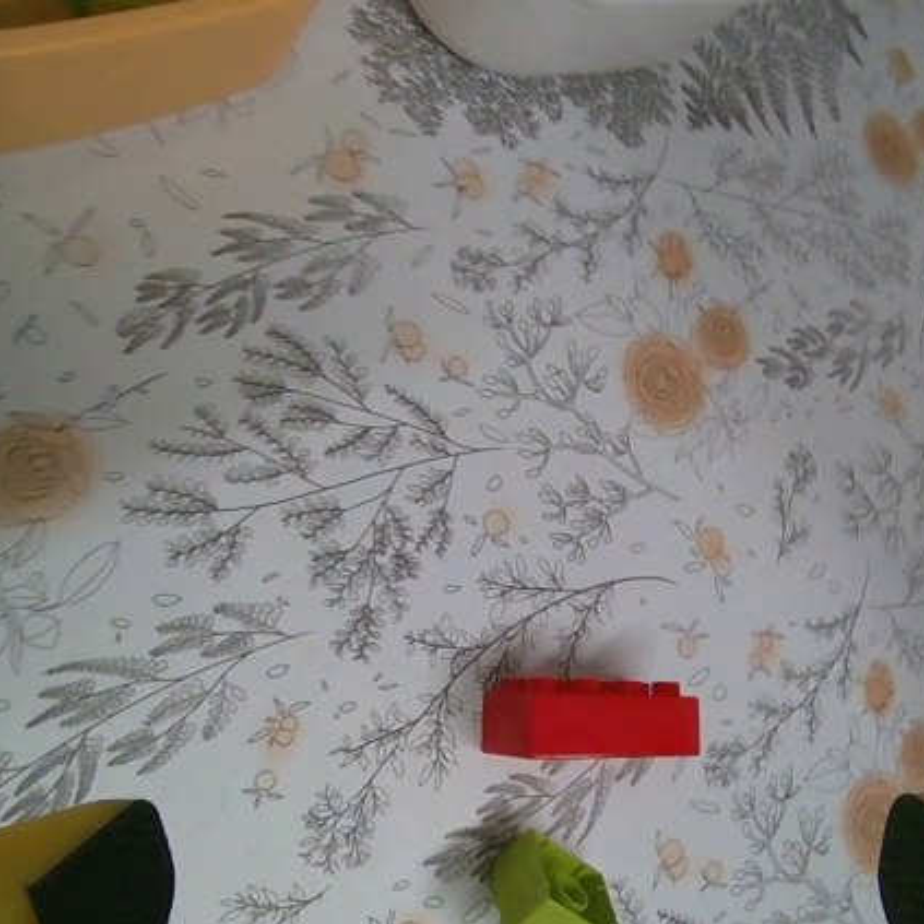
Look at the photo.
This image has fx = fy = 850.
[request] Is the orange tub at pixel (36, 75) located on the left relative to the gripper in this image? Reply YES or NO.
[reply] YES
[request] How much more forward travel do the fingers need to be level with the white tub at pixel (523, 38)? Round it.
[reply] 27 centimeters
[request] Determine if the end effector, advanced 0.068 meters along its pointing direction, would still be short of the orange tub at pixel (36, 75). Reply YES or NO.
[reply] YES
